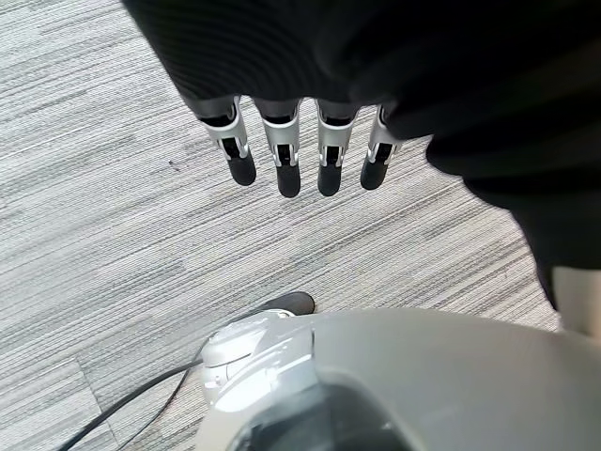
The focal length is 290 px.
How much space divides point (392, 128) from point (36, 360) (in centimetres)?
67.0

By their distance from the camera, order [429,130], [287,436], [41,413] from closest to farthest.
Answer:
[429,130] → [287,436] → [41,413]

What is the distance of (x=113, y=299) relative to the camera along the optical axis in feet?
1.66

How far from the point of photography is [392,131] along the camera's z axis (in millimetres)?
73

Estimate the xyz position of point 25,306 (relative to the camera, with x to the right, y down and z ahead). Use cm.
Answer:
(-47.5, 11.0, 49.4)

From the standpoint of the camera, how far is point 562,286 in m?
0.10

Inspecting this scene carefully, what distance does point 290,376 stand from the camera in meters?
0.10

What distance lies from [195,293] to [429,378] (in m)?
0.48

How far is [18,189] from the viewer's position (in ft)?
1.67

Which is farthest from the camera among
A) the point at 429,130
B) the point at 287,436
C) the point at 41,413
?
the point at 41,413

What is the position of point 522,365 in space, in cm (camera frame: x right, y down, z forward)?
(7.1, 4.1, 9.7)

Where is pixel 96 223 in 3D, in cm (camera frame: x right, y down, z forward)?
(-36.9, -3.3, 51.6)

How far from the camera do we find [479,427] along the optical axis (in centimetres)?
8.3

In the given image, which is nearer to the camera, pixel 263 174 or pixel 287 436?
pixel 287 436

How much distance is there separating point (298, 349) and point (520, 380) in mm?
76

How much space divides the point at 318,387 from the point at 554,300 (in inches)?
3.62

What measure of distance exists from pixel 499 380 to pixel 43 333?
2.140ft

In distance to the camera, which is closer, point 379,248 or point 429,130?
point 429,130

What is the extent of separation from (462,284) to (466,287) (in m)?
0.01

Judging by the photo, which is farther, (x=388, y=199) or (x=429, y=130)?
(x=388, y=199)

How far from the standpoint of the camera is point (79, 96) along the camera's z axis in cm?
53.5

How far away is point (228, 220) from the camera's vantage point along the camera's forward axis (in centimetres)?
54.0

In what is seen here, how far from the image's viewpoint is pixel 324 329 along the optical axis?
0.427ft
